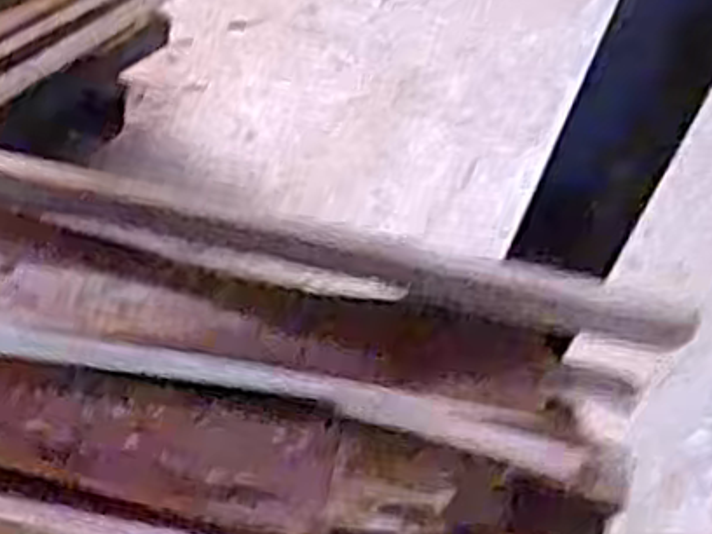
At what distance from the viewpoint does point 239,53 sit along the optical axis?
50.42 inches

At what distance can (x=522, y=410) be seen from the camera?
585mm

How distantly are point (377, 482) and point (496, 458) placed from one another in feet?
0.181

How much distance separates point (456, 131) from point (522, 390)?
684mm

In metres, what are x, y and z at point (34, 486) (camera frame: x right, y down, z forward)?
(-0.140, 0.096, 0.534)

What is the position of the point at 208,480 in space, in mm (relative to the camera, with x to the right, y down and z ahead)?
(-64, 92, 538)

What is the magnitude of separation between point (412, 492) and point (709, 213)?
73.5 centimetres

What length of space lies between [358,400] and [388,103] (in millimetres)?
738

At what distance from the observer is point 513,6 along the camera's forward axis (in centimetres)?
138.7

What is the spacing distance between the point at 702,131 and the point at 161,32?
560mm

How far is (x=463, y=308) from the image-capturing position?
603mm

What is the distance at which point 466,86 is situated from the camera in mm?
1303

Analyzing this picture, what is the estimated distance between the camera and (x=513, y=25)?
136.5cm

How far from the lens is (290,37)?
1.305m

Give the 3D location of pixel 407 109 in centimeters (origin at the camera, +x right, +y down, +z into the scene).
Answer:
(5.0, -16.1, 127.8)

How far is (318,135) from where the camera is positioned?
123.7 cm

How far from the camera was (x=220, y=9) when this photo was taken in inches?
52.62

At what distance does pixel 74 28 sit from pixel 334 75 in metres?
0.396
